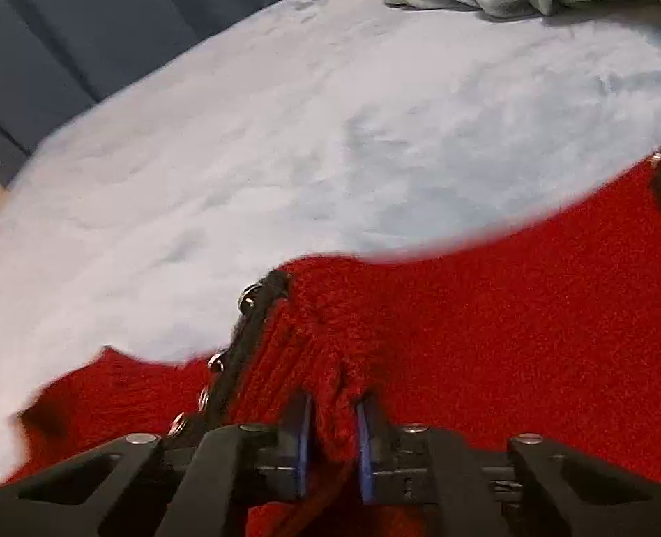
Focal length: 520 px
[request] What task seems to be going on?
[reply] The gripper seems to be handling a piece of clothing, perhaps to fold or arrange it.
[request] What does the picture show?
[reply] A black two-fingered gripper holds a red knitted garment with dark trim and shiny buttons over a mottled white-grey surface.
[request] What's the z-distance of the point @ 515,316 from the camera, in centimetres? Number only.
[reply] 21
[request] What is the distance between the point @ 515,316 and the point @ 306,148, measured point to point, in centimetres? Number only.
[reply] 32
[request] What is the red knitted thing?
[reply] A garment, likely a sweater or cardigan
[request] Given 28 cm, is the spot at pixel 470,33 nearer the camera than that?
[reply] nope
